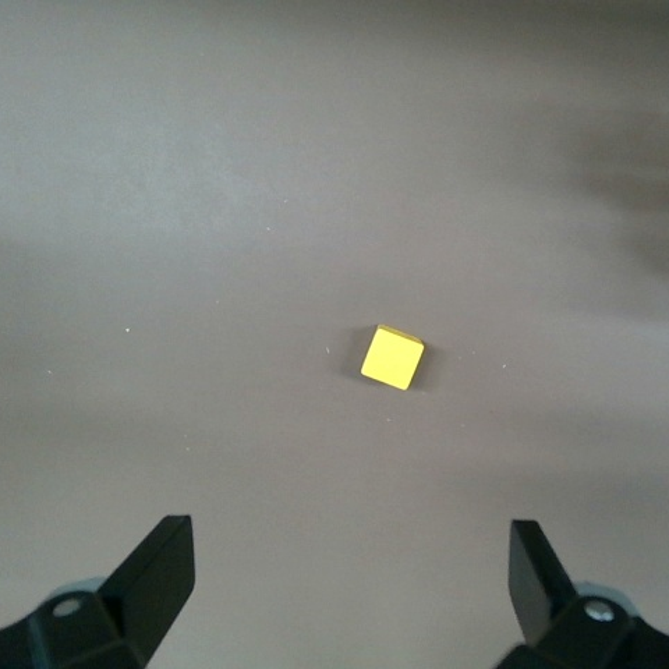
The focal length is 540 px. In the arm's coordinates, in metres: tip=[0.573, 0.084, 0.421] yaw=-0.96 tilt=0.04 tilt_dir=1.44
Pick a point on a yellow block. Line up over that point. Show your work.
Yellow block: at (393, 354)
Where the gripper would land: (389, 363)
Error right in the picture ≈ 0.004 m
Error up in the picture ≈ 0.009 m
Picture right, in the arm's axes = (cos(yaw), sin(yaw)) = (cos(-0.96), sin(-0.96)) = (0.574, -0.819)
Picture up, in the arm's axes = (-sin(yaw), cos(yaw)) = (0.819, 0.574)
Move = error right × picture right + error up × picture up = 0.004 × (0.574, -0.819) + 0.009 × (0.819, 0.574) = (0.010, 0.002) m
Target = tip + move = (0.573, 0.084) + (0.010, 0.002) = (0.583, 0.086) m
Distance to move = √(0.010² + 0.002²) = 0.010 m
Lined up already (within 0.02 m)? 0.010 < 0.02, so yes
